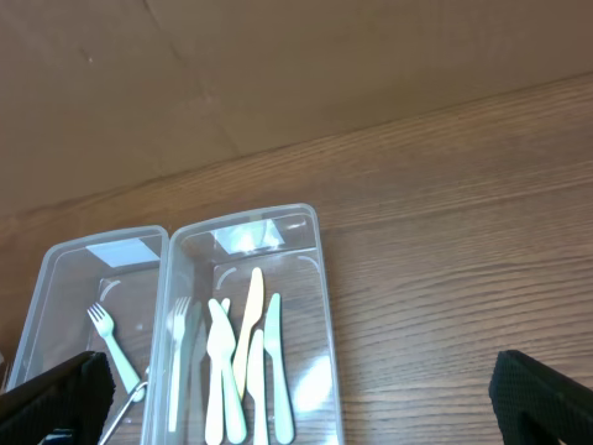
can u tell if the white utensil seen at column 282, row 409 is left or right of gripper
Confirmed: left.
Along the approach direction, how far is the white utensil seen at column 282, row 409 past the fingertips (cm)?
Approximately 25 centimetres.
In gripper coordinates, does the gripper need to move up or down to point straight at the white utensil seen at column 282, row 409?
Go down.
